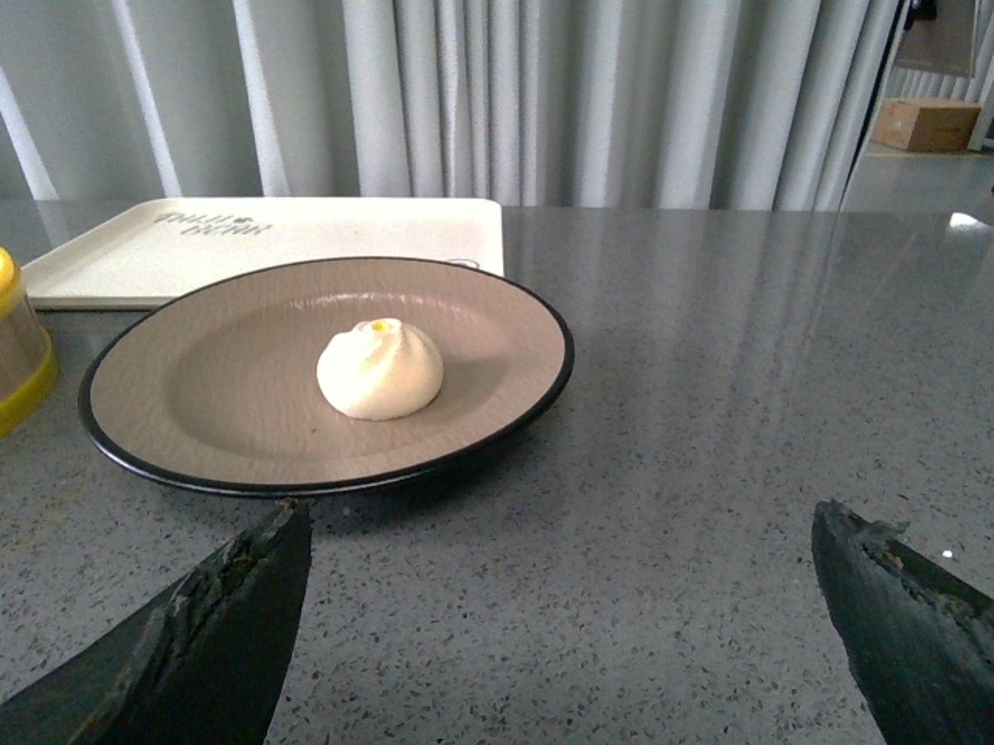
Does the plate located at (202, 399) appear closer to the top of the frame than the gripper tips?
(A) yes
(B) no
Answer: (A) yes
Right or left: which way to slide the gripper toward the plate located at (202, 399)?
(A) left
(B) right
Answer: (A) left
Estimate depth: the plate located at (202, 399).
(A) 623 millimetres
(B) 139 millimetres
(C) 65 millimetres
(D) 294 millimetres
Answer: (D) 294 millimetres
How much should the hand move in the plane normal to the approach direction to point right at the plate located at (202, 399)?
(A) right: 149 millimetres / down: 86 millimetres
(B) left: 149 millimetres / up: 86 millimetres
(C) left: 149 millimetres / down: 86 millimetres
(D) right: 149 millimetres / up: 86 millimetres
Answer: (C) left: 149 millimetres / down: 86 millimetres
